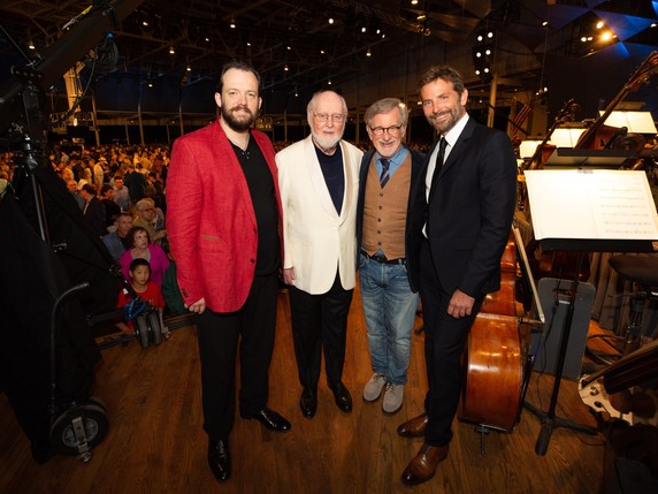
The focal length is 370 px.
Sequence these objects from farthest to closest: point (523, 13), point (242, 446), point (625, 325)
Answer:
point (523, 13)
point (625, 325)
point (242, 446)

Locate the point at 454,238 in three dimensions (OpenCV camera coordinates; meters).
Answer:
(0.59, -0.04, 1.74)

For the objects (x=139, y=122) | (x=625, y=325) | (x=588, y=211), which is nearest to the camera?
(x=588, y=211)

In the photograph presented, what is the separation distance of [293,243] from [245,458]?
1.24 metres

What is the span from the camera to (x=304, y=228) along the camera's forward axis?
6.73 ft

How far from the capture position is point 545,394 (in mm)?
2632

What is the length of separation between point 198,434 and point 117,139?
24.7 metres

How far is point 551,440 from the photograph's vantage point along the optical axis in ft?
7.21

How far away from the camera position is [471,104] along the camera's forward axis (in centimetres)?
1901

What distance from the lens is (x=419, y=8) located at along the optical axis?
1160 cm

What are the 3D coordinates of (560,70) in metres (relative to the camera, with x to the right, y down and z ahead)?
(5.39, -4.09, 8.60)

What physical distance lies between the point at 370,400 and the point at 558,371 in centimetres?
116

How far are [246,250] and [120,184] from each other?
622 centimetres

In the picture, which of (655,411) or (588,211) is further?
(588,211)

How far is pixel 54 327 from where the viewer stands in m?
1.85

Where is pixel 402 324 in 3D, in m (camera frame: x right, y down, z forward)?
(0.45, 0.47, 2.29)

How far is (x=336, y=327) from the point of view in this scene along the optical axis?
2.31 metres

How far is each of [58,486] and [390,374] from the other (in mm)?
1921

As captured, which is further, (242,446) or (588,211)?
(242,446)

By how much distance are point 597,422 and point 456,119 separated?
208 centimetres

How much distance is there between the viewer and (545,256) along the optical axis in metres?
2.98

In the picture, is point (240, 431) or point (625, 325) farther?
point (625, 325)

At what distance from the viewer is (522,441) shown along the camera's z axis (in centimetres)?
221
